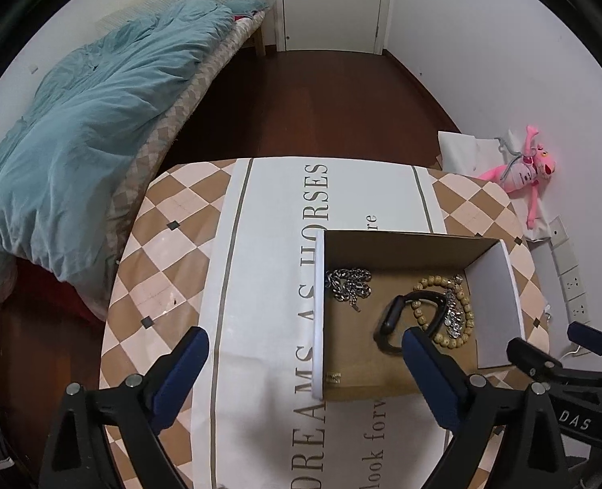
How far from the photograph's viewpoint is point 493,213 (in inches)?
10.90

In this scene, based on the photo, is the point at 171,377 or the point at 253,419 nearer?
the point at 171,377

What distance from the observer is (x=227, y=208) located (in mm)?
280

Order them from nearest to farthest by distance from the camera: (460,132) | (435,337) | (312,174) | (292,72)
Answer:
(435,337) < (312,174) < (460,132) < (292,72)

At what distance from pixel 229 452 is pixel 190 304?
0.493 ft

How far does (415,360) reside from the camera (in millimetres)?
89

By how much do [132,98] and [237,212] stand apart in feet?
0.992

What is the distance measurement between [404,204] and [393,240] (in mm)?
114

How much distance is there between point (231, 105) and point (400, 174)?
4.018 feet

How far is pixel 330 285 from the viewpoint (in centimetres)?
23.0

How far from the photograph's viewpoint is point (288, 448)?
6.32 inches

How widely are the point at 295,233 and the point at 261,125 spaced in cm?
99.8

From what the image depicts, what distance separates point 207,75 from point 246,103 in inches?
26.76

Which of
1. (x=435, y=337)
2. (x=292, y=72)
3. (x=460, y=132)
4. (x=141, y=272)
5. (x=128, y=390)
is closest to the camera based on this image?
(x=128, y=390)

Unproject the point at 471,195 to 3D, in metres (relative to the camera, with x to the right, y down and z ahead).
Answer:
(0.246, -0.075, 0.291)

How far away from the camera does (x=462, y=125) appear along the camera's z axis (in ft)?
3.066

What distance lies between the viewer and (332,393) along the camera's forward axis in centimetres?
15.3

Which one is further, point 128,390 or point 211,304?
point 211,304

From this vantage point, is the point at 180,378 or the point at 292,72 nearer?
the point at 180,378

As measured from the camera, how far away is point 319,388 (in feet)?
0.425

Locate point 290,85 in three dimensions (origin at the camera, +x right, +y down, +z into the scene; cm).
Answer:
(-6.4, -98.0, 129.0)

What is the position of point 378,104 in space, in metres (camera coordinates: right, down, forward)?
(0.434, -0.795, 1.186)

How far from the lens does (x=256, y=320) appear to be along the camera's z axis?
0.218 meters
